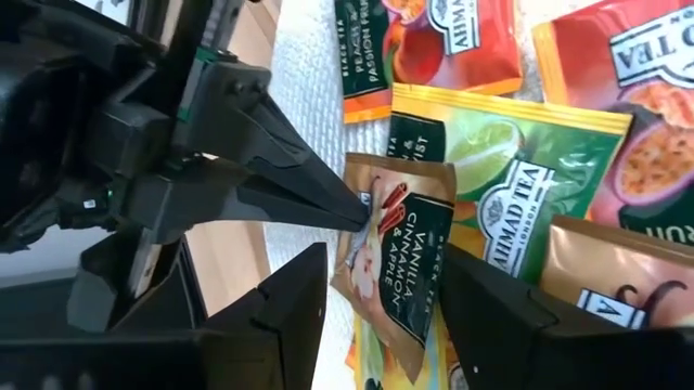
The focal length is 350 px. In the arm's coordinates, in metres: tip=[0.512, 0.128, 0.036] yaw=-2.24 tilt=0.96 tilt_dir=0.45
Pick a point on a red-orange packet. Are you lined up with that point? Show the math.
Red-orange packet: pixel (439, 43)
Going straight down, the gripper lands at: (423, 251)
Gap right in the picture ≈ 0.003 m
Gap up in the picture ≈ 0.072 m
Picture right, in the arm's axes = (cos(yaw), sin(yaw)) = (cos(-2.24), sin(-2.24)) = (-0.620, -0.784)
Picture up, in the arm's axes = (-sin(yaw), cos(yaw)) = (0.784, -0.620)
Move = gap right × picture right + gap up × picture up = 0.003 × (-0.620, -0.784) + 0.072 × (0.784, -0.620) = (0.055, -0.047) m
Target = tip + move = (0.512, 0.128) + (0.055, -0.047) = (0.567, 0.081) m
Distance to move = √(0.055² + (-0.047)²) = 0.072 m
Lined up (within 0.02 m)? 0.072 ≥ 0.02, so no
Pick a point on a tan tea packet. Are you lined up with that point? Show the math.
Tan tea packet: pixel (392, 254)
Going straight down, the gripper lands at: (423, 251)
Gap right in the picture ≈ -0.015 m
Gap up in the picture ≈ -0.003 m
Picture right, in the arm's axes = (cos(yaw), sin(yaw)) = (cos(-2.24), sin(-2.24)) = (-0.620, -0.784)
Picture up, in the arm's axes = (-sin(yaw), cos(yaw)) = (0.784, -0.620)
Move = gap right × picture right + gap up × picture up = -0.015 × (-0.620, -0.784) + (-0.003) × (0.784, -0.620) = (0.007, 0.014) m
Target = tip + move = (0.512, 0.128) + (0.007, 0.014) = (0.519, 0.142) m
Distance to move = √(0.007² + 0.014²) = 0.016 m
Lined up (within 0.02 m)? 0.016 < 0.02, so yes
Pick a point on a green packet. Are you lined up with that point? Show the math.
Green packet: pixel (528, 151)
Going straight down, the gripper lands at: (423, 251)
Gap right in the picture ≈ 0.032 m
Gap up in the picture ≈ 0.032 m
Picture right, in the arm's axes = (cos(yaw), sin(yaw)) = (cos(-2.24), sin(-2.24)) = (-0.620, -0.784)
Picture up, in the arm's axes = (-sin(yaw), cos(yaw)) = (0.784, -0.620)
Move = gap right × picture right + gap up × picture up = 0.032 × (-0.620, -0.784) + 0.032 × (0.784, -0.620) = (0.005, -0.045) m
Target = tip + move = (0.512, 0.128) + (0.005, -0.045) = (0.517, 0.083) m
Distance to move = √(0.005² + (-0.045)²) = 0.045 m
Lined up (within 0.02 m)? 0.045 ≥ 0.02, so no
